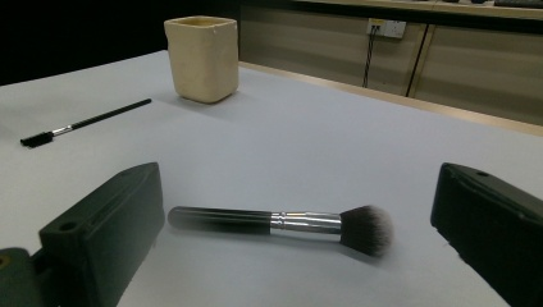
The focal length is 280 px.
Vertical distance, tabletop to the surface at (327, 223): 1.5 cm.
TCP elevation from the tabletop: 9.9 cm.
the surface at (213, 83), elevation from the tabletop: 3.4 cm.
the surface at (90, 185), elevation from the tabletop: 0.0 cm.
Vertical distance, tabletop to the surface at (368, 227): 2.1 cm.
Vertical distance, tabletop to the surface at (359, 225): 2.0 cm.
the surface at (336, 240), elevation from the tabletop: 0.0 cm.
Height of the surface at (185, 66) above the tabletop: 5.5 cm.
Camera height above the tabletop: 16.5 cm.
